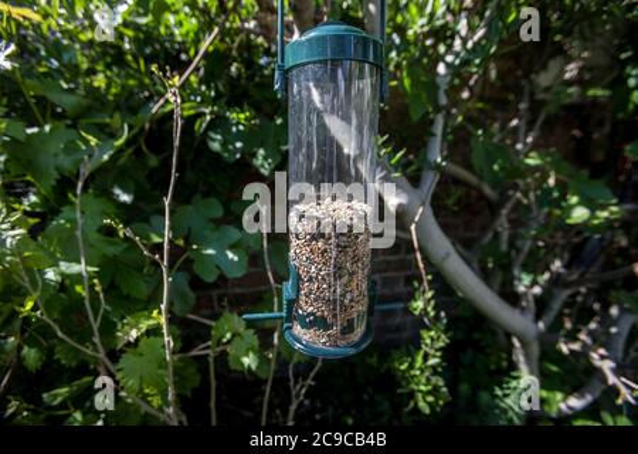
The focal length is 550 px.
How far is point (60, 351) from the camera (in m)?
0.475
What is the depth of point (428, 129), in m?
0.543
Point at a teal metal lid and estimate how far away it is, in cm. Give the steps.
Location: (333, 46)
Endpoints: (285, 47), (382, 44)
Apparent span = sqrt((382 - 285)**2 + (47 - 44)**2) = 97 px
Actual span ~ 6.1 cm
Distance from the camera = focal length * actual span / apparent span = 550 * 6.1 / 97 = 34.6 cm
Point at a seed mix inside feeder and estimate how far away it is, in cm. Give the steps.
Location: (331, 271)
Endpoints: (331, 200), (331, 346)
Apparent span = 346 - 200 = 146 px
Actual span ~ 10.8 cm
Distance from the camera = focal length * actual span / apparent span = 550 * 10.8 / 146 = 40.7 cm
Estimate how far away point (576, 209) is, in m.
0.585
